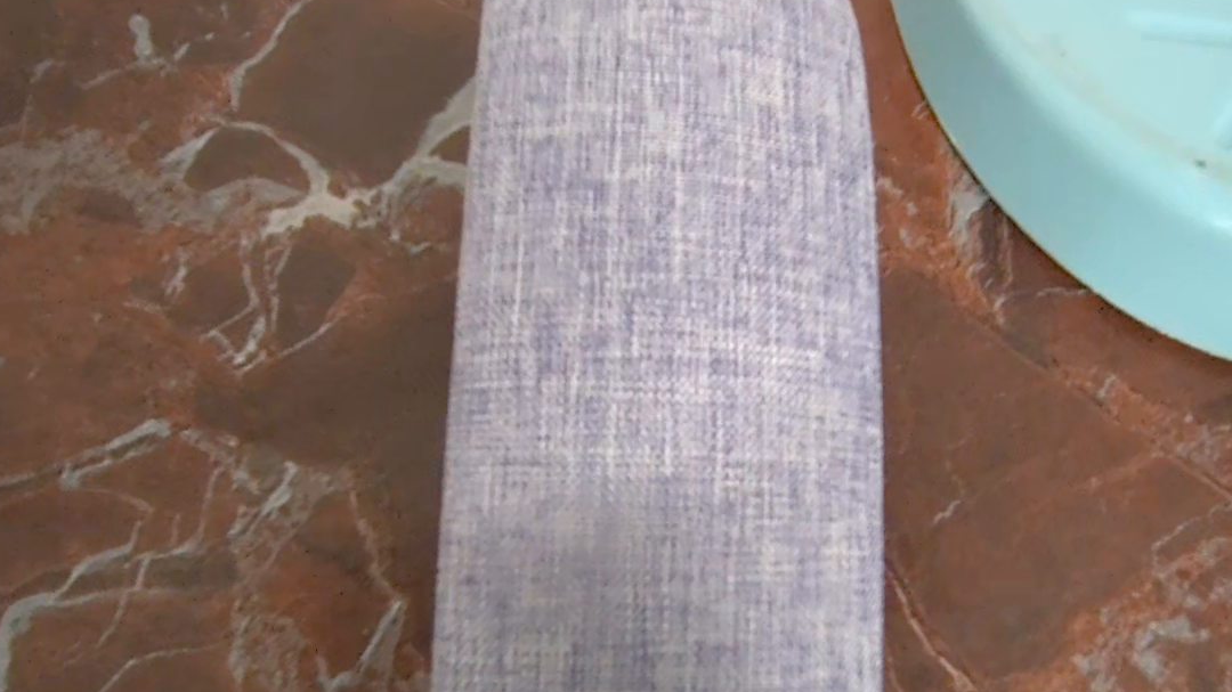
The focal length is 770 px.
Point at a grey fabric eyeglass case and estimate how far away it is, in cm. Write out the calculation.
Pixel: (656, 642)
Edges: (447, 472), (880, 497)
Size in the image = √((880 - 447)² + (497 - 472)²) = 434 px
Actual size ≈ 5.7 cm
Depth = focal length × actual size / size in the image = 770 × 5.7 / 434 = 10.1 cm
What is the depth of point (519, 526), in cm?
9.4
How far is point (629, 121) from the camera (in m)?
0.103
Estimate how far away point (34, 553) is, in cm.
12.5
